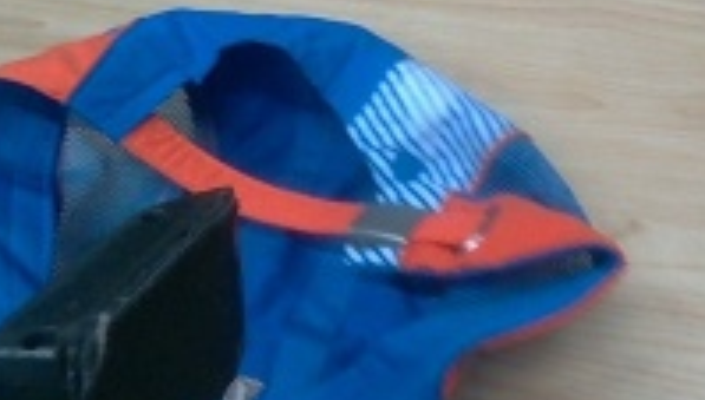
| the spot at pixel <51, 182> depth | 26.2 cm |
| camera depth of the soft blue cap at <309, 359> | 22.4 cm |
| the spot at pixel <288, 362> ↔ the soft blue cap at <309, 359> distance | 0.6 cm |
